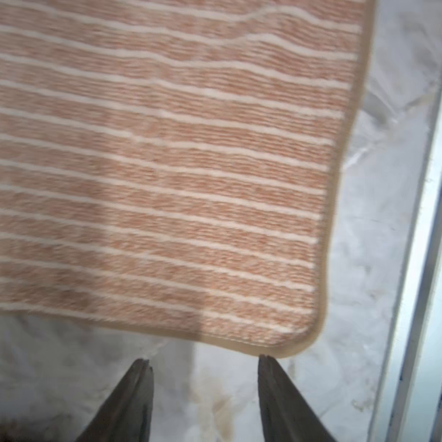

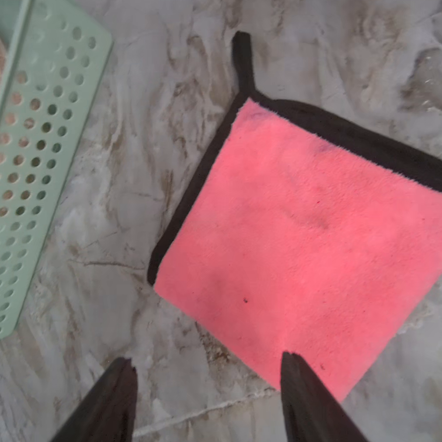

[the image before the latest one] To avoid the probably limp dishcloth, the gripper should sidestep right.
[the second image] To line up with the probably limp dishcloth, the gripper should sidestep right.
